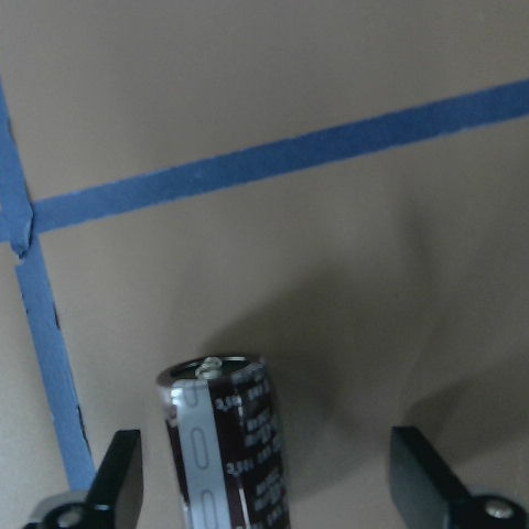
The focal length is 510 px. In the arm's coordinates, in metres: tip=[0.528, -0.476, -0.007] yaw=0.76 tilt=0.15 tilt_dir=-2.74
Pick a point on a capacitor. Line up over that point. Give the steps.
Capacitor: at (223, 444)
Where the gripper would land: (262, 449)
Offset right in the picture ≈ -0.007 m
Offset up in the picture ≈ 0.016 m
Picture right, in the arm's axes = (cos(yaw), sin(yaw)) = (cos(0.76), sin(0.76)) = (0.725, 0.689)
Picture up, in the arm's axes = (-sin(yaw), cos(yaw)) = (-0.689, 0.725)
Move = offset right × picture right + offset up × picture up = -0.007 × (0.725, 0.689) + 0.016 × (-0.689, 0.725) = (-0.016, 0.007) m
Target = tip + move = (0.528, -0.476) + (-0.016, 0.007) = (0.512, -0.469) m
Distance to move = √((-0.016)² + 0.007²) = 0.017 m
Lined up already (within 0.02 m)? 0.017 < 0.02, so yes
